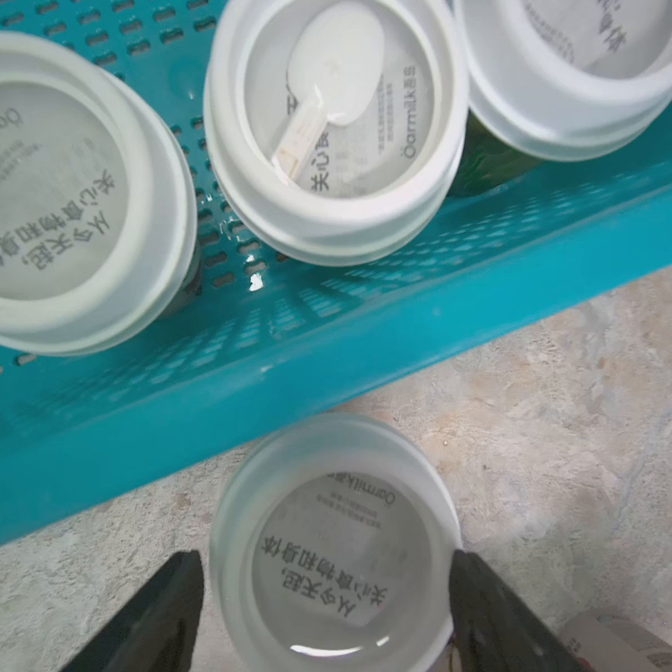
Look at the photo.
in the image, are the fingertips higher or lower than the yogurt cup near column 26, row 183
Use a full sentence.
The fingertips are lower in the image.

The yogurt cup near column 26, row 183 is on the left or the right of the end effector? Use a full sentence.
For alignment with the yogurt cup near column 26, row 183, the direction of travel is left.

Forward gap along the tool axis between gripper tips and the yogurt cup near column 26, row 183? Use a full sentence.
The along-axis distance from the fingertips to the yogurt cup near column 26, row 183 works out to 35 mm.

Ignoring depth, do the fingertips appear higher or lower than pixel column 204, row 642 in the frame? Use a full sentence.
In the frame, the fingertips appear higher than pixel column 204, row 642.

